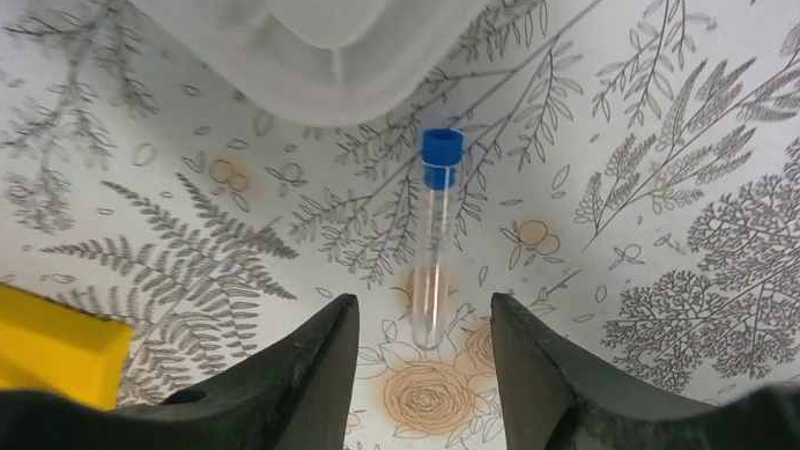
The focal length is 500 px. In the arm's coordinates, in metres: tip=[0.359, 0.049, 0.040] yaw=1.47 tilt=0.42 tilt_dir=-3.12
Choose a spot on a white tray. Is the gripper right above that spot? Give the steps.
White tray: pixel (325, 35)
Going straight down, the gripper lands at: (430, 251)
Offset right in the image ≈ -0.028 m
Offset up in the image ≈ 0.074 m
Image right, in the arm's axes = (cos(yaw), sin(yaw)) = (cos(1.47), sin(1.47)) = (0.101, 0.995)
Image up, in the arm's axes = (-sin(yaw), cos(yaw)) = (-0.995, 0.101)
Move = offset right × image right + offset up × image up = -0.028 × (0.101, 0.995) + 0.074 × (-0.995, 0.101) = (-0.076, -0.020) m
New position = tip + move = (0.359, 0.049) + (-0.076, -0.020) = (0.283, 0.029) m
Distance to move = √((-0.076)² + (-0.020)²) = 0.079 m
Lined up (within 0.02 m)? 0.079 ≥ 0.02, so no
